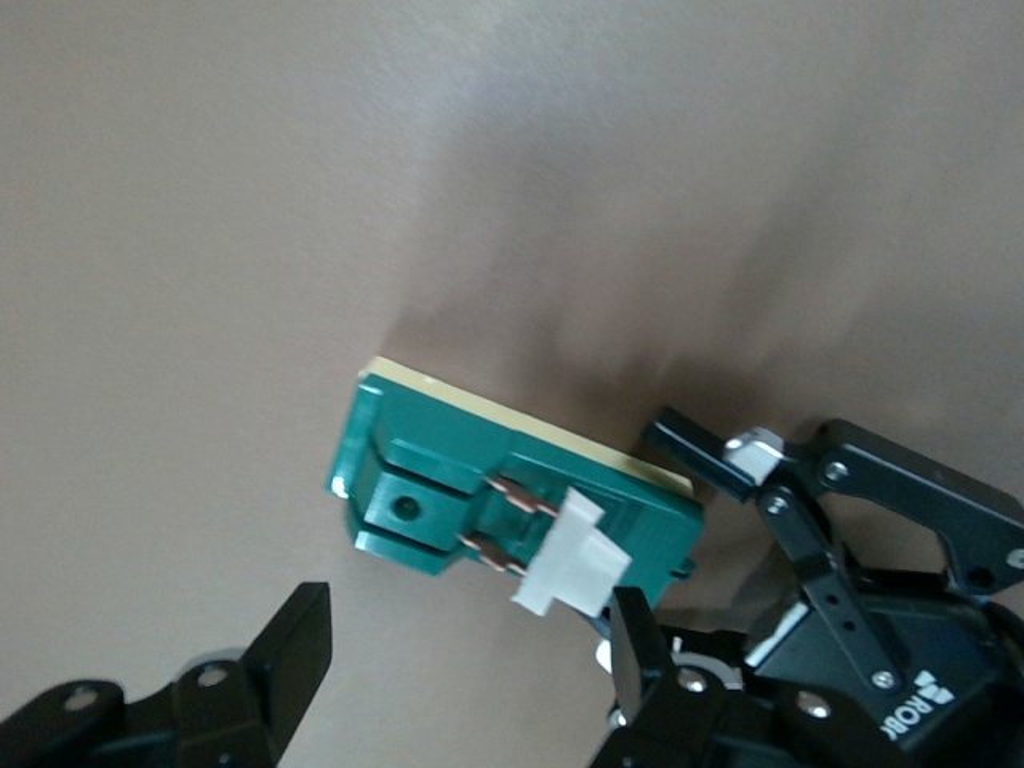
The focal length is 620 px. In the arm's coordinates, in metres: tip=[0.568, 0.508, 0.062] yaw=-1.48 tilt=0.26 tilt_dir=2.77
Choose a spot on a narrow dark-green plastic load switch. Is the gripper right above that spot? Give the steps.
Narrow dark-green plastic load switch: at (450, 476)
Spot straight below the gripper: (491, 547)
Gap right in the image ~ -0.011 m
Gap up in the image ~ 0.026 m
Image right, in the arm's axes = (cos(yaw), sin(yaw)) = (cos(-1.48), sin(-1.48)) = (0.091, -0.996)
Image up, in the arm's axes = (-sin(yaw), cos(yaw)) = (0.996, 0.091)
Move = gap right * image right + gap up * image up = -0.011 * (0.091, -0.996) + 0.026 * (0.996, 0.091) = (0.025, 0.013) m
New position = tip + move = (0.568, 0.508) + (0.025, 0.013) = (0.593, 0.521) m
Length of the move = sqrt(0.025**2 + 0.013**2) = 0.028 m
Lined up (within 0.02 m)? 0.028 >= 0.02, so no
